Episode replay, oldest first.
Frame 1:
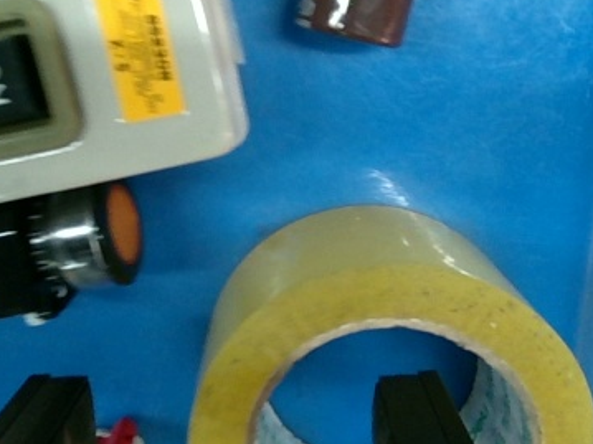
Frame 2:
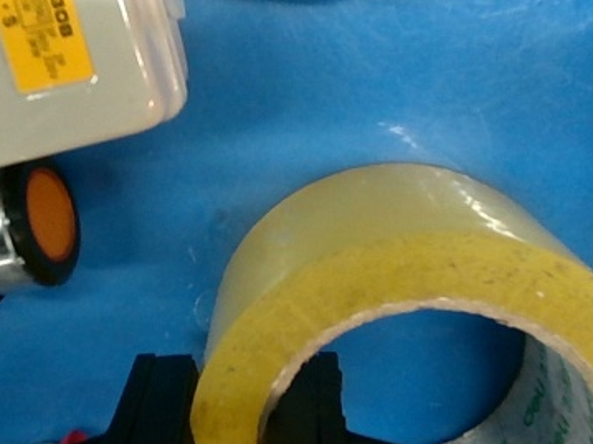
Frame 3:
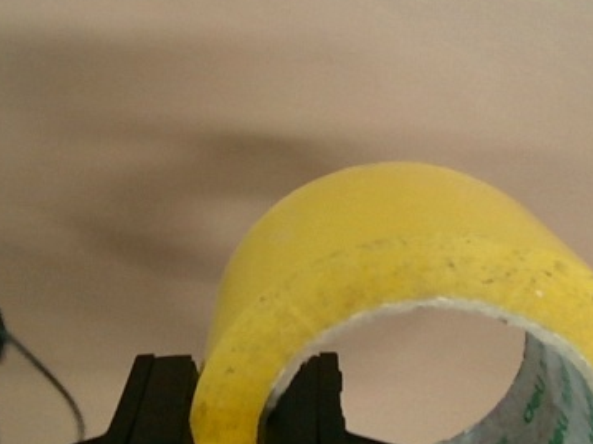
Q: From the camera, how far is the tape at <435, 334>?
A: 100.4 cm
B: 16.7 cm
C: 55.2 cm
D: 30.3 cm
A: D: 30.3 cm
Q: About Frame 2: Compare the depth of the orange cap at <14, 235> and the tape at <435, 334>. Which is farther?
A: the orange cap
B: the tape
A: B: the tape
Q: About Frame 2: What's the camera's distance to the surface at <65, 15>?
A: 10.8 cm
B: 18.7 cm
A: A: 10.8 cm
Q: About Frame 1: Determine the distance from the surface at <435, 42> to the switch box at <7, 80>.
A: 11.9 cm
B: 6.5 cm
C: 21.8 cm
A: A: 11.9 cm
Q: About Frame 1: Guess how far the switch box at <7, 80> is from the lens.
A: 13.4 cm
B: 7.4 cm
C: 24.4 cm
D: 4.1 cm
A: A: 13.4 cm
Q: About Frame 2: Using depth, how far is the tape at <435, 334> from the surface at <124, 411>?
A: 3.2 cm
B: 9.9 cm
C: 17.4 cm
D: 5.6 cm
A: B: 9.9 cm
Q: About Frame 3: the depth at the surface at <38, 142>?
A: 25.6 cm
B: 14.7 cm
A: A: 25.6 cm
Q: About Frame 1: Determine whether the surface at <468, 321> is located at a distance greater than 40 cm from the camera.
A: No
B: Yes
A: A: No
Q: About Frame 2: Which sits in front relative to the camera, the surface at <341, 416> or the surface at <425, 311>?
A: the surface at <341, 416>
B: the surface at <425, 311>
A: A: the surface at <341, 416>
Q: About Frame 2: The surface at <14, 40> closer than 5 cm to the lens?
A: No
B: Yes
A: A: No
